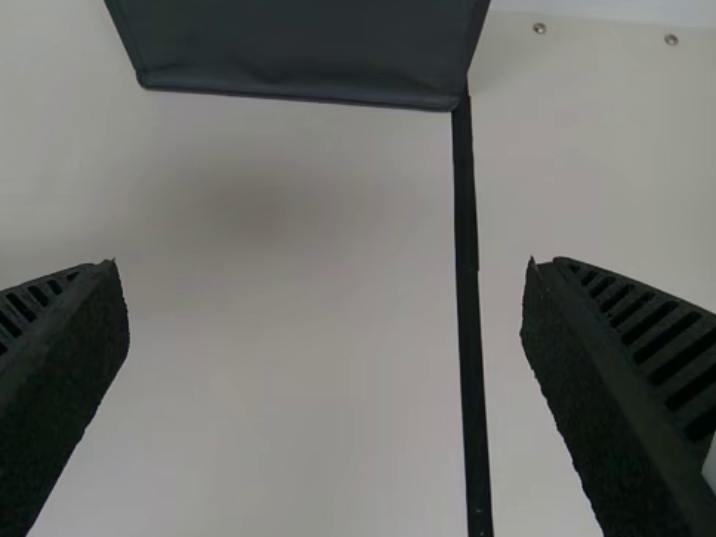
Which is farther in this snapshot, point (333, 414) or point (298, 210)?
point (298, 210)

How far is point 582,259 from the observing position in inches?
19.02

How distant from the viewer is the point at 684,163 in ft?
1.72

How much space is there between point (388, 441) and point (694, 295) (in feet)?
0.93

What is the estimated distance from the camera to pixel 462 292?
1.524ft

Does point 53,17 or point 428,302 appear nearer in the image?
point 428,302

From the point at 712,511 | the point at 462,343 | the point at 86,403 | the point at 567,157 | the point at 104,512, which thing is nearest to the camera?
the point at 712,511

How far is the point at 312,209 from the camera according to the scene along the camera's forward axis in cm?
48.6

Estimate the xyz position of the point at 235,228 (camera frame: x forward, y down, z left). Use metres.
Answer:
(0.475, -0.033, 0.099)

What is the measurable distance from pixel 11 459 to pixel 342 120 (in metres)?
0.47

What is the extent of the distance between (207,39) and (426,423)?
350 millimetres

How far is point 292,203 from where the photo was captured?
1.596ft

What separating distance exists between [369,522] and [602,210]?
12.55 inches

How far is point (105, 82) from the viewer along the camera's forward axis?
20.66 inches

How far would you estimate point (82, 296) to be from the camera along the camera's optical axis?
100 mm

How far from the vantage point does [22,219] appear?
469 mm

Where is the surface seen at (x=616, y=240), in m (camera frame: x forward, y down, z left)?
(0.490, -0.024, -0.220)

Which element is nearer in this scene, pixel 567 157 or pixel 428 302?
pixel 428 302

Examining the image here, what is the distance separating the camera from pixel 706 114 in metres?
0.55

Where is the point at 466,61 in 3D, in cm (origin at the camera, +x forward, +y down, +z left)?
(47.8, -17.4, -9.1)

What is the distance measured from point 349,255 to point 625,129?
29.2 cm

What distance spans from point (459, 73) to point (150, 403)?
0.36 m

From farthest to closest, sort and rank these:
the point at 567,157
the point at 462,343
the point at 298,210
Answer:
the point at 567,157 > the point at 298,210 > the point at 462,343
